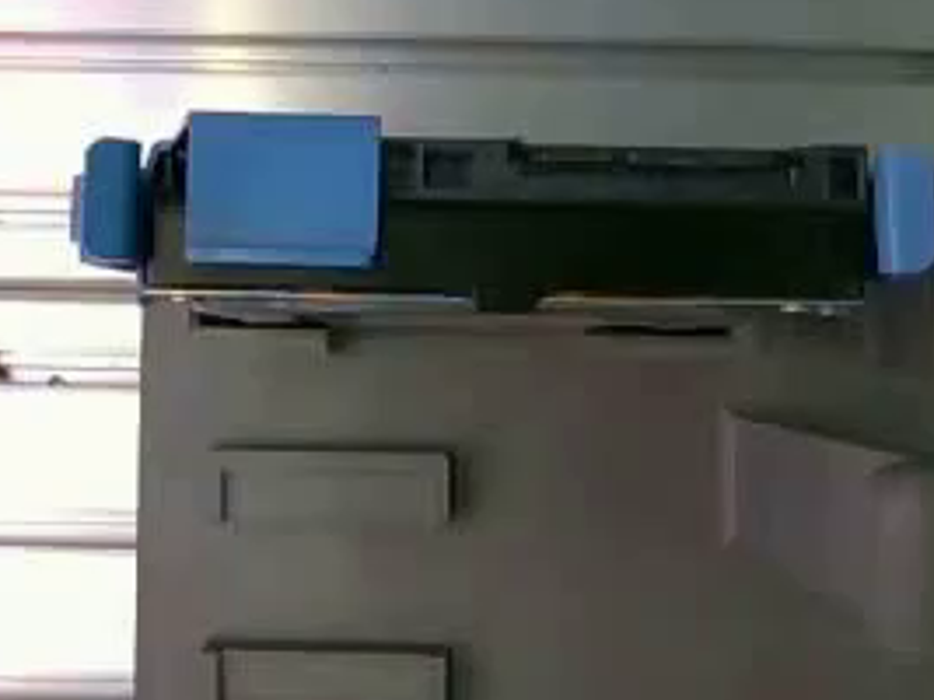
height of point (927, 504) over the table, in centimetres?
14.5 centimeters

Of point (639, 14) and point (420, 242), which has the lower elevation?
point (639, 14)

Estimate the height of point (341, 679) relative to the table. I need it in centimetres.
1.6 centimeters

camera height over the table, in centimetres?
34.6 centimeters

